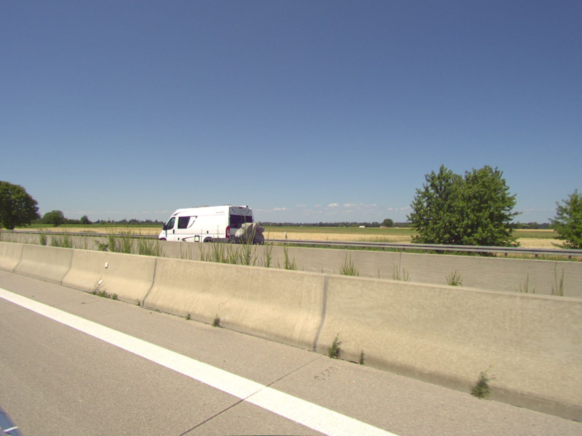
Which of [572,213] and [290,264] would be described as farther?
[572,213]

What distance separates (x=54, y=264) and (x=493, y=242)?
2396cm

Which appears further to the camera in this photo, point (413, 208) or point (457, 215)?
point (413, 208)

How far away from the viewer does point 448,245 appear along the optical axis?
21.6 m

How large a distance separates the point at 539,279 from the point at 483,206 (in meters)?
21.2

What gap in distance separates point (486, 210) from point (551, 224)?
11.9ft

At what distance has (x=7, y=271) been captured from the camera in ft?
34.4

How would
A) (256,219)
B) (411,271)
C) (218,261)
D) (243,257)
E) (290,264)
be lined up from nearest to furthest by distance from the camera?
(411,271) → (290,264) → (243,257) → (218,261) → (256,219)

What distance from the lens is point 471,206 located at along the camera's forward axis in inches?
963

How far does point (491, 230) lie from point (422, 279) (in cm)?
2063

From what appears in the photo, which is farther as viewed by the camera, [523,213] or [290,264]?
[523,213]

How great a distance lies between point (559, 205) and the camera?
73.9 ft

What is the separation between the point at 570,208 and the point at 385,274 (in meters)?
21.9

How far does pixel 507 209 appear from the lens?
79.3 feet

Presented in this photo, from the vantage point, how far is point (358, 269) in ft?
19.6

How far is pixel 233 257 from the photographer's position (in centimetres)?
754

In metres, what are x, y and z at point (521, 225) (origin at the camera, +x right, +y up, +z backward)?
(14.70, -0.46, -24.16)

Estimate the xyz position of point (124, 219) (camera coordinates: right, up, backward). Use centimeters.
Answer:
(-450, -4, -956)

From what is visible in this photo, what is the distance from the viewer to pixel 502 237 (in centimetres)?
2354

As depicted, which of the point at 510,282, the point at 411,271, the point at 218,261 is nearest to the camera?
the point at 510,282

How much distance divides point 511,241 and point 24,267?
2465cm

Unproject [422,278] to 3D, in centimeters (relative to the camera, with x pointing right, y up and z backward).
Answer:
(203, -92, -579)

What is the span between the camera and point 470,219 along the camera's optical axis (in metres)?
24.2
